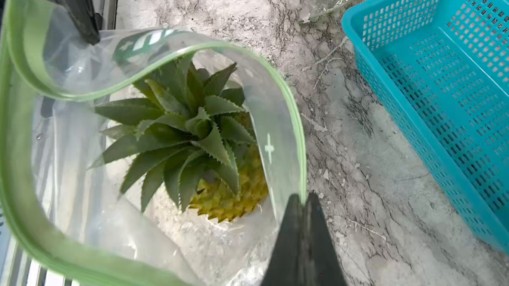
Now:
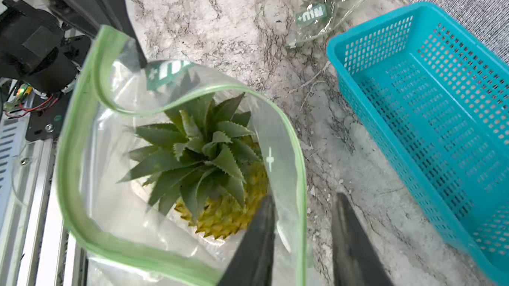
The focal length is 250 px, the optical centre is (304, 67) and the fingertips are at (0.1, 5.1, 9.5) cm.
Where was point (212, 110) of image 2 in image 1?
[199, 83]
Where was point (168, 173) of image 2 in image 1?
[146, 154]
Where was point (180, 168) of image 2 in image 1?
[160, 148]
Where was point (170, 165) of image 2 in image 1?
[148, 146]
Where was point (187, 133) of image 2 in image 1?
[166, 109]
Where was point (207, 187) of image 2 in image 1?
[198, 170]
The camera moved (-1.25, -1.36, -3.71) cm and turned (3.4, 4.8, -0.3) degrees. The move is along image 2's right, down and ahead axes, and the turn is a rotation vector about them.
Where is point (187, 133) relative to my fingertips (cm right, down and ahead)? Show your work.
Same point in image 1: (166, 109)
Lens distortion: small
Corrected for the turn = (166, 109) rotated by (-3.4, -4.8, 0.3) degrees = (135, 126)
Parallax in x = 135 - 187 = -52 px
Pixels from centre = 135 - 304 = -169 px
Depth = (focal length · move right - pixels from centre · move ahead) / parallax = (250 · (-1.25) - (-169) · (-3.71)) / (-52) = (-312.5 - 626.99) / (-52) = -939.49 / (-52) = 18.1 cm
Right of the camera ≈ -8.4 cm
Down from the camera ≈ 4.5 cm
Offset = (right, down, depth) - fingertips = (-8.4, 4.5, 18.1) - (0.1, 5.1, 9.5) = (-8.5, -0.6, 8.6) cm
Would the fingertips close on that exact spot? no
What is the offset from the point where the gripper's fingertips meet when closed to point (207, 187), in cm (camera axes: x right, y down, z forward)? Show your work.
Same point in image 1: (198, 170)
Lens distortion: small
Corrected for the turn = (198, 170) rotated by (-3.4, -4.8, 0.3) degrees = (168, 192)
Parallax in x = 168 - 207 = -39 px
Pixels from centre = 168 - 304 = -136 px
Depth = (focal length · move right - pixels from centre · move ahead) / parallax = (250 · (-1.25) - (-136) · (-3.71)) / (-39) = (-312.5 - 504.56) / (-39) = -817.06 / (-39) = 21.0 cm
Right of the camera ≈ -8.1 cm
Down from the camera ≈ 9.3 cm
Offset = (right, down, depth) - fingertips = (-8.1, 9.3, 21.0) - (0.1, 5.1, 9.5) = (-8.2, 4.2, 11.5) cm
Would the fingertips close on that exact spot? no
